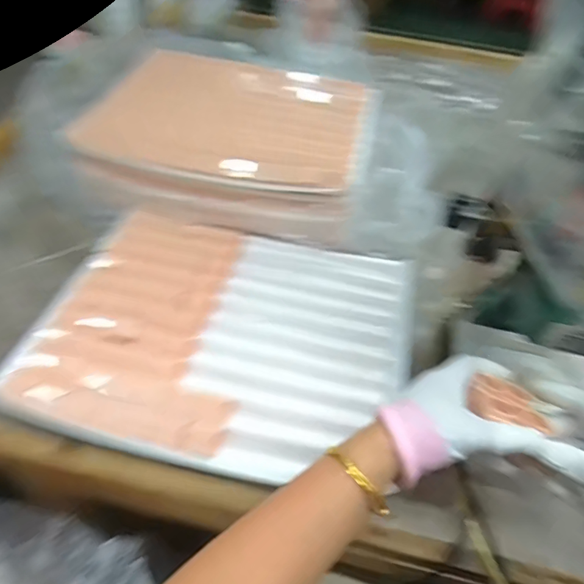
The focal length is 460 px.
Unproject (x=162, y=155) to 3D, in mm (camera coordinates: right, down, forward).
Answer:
(-181, -191, 638)

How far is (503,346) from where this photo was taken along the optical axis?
0.507m

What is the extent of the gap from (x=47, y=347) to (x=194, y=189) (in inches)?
10.51

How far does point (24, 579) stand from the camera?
1.675 feet

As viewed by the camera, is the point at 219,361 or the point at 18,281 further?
the point at 18,281

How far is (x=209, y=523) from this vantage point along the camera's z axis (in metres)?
0.442

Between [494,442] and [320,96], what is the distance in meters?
0.530

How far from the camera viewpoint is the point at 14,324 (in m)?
0.524

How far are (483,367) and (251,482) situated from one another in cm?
22.8

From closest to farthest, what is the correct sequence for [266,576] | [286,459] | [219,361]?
[266,576]
[286,459]
[219,361]

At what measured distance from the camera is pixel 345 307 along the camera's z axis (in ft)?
1.807

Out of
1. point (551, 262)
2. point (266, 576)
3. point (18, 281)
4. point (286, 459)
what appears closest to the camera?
point (266, 576)

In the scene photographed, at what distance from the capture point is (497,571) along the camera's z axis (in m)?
0.376

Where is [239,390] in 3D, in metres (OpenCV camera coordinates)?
(-0.054, 0.101, 0.468)

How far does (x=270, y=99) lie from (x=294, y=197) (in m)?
0.191

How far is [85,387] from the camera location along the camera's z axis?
0.447 metres

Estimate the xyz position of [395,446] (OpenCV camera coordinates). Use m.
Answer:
(0.072, 0.108, 0.318)

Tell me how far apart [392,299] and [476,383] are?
0.643 ft

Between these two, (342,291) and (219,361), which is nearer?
(219,361)

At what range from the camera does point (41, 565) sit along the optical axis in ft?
1.708

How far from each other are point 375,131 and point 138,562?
0.653 m

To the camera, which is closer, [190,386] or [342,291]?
[190,386]

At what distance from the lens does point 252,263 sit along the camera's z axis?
58.3 cm
